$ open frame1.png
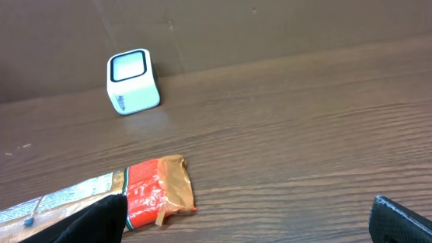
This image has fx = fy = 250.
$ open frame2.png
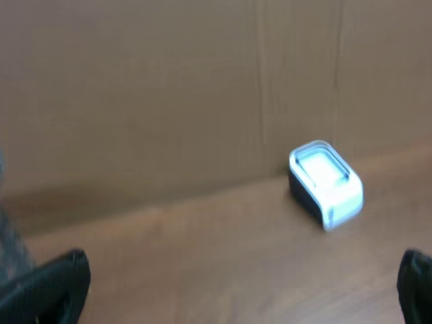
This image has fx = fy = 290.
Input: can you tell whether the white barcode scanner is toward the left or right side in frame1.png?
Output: Left
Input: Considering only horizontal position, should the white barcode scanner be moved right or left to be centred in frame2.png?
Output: Left
